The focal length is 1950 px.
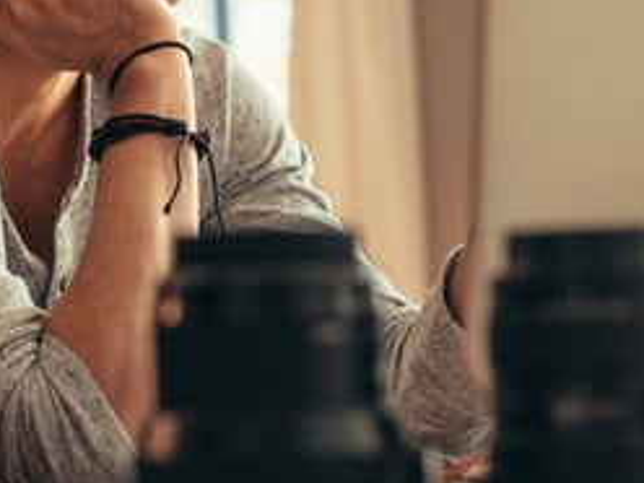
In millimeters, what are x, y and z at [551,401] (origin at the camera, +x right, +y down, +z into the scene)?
(74, 51, 630)

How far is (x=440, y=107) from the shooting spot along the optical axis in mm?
4043

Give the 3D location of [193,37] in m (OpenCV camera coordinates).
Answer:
(-0.11, -0.18, 1.71)

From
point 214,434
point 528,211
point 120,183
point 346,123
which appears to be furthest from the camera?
point 346,123

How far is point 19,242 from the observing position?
60.1 inches

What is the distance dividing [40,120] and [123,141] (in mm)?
338

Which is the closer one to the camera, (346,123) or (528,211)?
(528,211)

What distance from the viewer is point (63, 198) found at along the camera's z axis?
1.61 metres

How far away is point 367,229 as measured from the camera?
389cm

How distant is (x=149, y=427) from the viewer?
61 centimetres

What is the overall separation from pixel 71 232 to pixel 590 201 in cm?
91

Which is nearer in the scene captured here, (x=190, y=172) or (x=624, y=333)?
(x=624, y=333)

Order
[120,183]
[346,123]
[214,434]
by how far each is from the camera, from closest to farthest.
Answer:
[214,434] < [120,183] < [346,123]

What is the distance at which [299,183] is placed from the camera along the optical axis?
5.62 feet

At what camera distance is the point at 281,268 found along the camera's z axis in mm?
603

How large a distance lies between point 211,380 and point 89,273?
24.7 inches

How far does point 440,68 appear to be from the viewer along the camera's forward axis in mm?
4056

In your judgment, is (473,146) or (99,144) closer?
(473,146)

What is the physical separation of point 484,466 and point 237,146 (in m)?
0.55

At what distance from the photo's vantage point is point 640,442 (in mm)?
626

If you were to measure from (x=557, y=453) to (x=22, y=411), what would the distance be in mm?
512

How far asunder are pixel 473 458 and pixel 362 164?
8.90 ft

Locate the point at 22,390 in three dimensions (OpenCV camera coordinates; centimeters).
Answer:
(-17, 8, 109)
